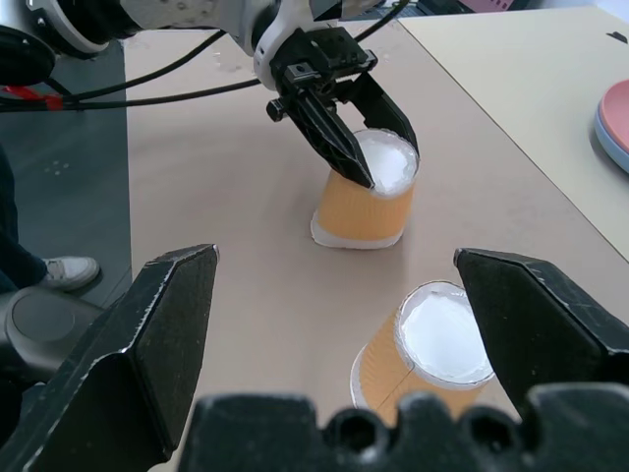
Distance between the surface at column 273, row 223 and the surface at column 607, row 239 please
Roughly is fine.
It's about 29 cm.
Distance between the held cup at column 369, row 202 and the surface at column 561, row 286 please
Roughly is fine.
It's about 20 cm.
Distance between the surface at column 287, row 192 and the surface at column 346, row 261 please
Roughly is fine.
It's about 8 cm.
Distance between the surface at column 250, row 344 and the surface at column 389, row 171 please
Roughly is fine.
It's about 15 cm.
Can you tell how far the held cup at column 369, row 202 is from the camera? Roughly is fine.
Its depth is about 27 cm.
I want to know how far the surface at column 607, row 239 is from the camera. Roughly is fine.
The surface at column 607, row 239 sits about 34 cm away.
